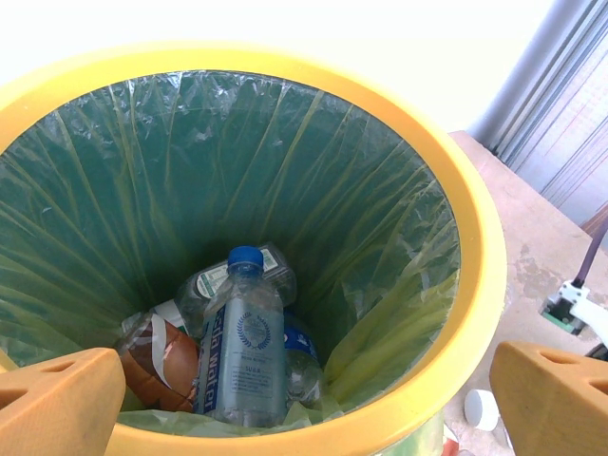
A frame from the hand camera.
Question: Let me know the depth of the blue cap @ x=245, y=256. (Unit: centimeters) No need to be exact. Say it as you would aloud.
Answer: thirty-three centimetres

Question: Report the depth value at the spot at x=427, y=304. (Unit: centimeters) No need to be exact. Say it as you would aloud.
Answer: nineteen centimetres

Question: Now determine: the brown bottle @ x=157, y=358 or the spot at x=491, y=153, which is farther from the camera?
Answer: the spot at x=491, y=153

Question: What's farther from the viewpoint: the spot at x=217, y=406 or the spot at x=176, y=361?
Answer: the spot at x=176, y=361

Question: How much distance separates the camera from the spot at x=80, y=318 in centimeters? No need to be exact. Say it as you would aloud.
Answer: twenty-five centimetres

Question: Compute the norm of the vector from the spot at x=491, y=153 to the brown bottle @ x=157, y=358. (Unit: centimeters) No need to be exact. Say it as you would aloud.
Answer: eighty-seven centimetres

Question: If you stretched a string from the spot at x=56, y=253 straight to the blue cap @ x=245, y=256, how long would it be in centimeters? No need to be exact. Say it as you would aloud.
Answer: fourteen centimetres

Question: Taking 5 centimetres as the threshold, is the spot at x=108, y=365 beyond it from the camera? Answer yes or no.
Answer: yes

